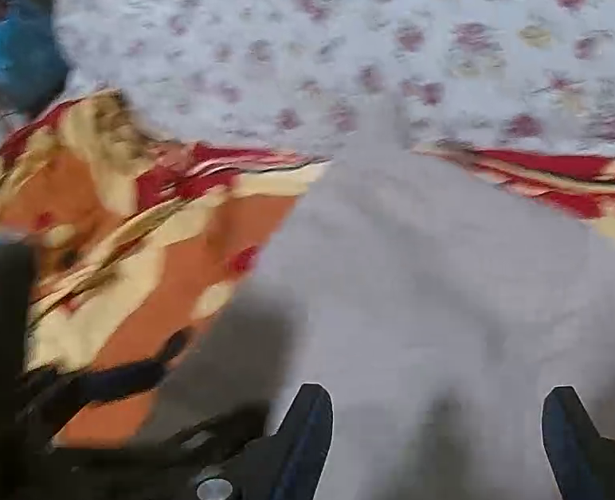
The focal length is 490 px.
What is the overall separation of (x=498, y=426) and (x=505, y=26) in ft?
1.136

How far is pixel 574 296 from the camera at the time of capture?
0.569ft

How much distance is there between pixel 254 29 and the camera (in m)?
0.538

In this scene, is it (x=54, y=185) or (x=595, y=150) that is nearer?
(x=595, y=150)

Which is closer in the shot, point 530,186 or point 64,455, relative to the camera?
point 64,455

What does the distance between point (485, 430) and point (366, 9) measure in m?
0.420

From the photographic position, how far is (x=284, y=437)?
0.095m

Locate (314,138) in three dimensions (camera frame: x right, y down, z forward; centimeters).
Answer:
(0.5, -11.8, 51.5)

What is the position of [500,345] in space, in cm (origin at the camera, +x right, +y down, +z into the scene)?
(7.2, 3.6, 17.2)

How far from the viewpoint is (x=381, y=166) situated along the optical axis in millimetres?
281

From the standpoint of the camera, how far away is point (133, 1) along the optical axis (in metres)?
0.679

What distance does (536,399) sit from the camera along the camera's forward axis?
14.9 centimetres

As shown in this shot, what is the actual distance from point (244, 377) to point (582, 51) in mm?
346

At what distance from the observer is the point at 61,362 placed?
0.396 meters

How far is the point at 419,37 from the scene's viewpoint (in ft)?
1.356

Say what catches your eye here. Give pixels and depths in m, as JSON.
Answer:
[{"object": "trousers", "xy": [462, 297], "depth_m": 0.199}]

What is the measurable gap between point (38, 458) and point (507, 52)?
0.416 m

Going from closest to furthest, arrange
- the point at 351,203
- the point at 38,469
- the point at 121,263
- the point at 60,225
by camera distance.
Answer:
the point at 38,469, the point at 351,203, the point at 121,263, the point at 60,225
